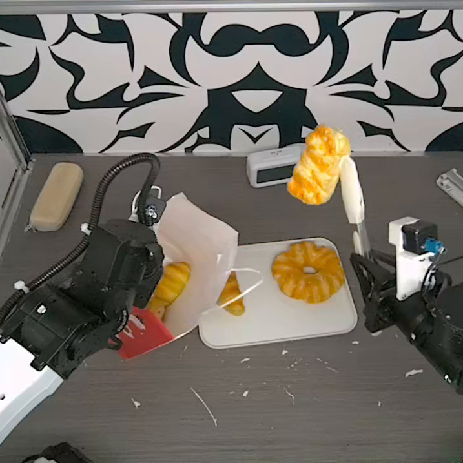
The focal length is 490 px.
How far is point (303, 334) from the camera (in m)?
0.920
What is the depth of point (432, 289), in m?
0.605
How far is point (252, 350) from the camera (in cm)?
90.3
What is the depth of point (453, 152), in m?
1.270
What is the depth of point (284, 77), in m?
1.109
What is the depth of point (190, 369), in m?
0.893
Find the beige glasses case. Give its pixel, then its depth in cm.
(61, 186), 111.8 cm
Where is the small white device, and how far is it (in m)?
(452, 183), 1.162 m
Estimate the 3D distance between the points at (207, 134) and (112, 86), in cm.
25.7
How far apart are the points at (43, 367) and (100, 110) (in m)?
0.814
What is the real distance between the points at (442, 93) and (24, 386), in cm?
106.5
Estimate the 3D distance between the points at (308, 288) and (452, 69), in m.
0.591
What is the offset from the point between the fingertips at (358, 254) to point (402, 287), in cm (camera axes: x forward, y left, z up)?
-10.4, -2.4, -2.8
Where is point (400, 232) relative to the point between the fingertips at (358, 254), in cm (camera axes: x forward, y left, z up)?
-11.4, -1.8, 3.6
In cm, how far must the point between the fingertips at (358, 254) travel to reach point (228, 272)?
20.4
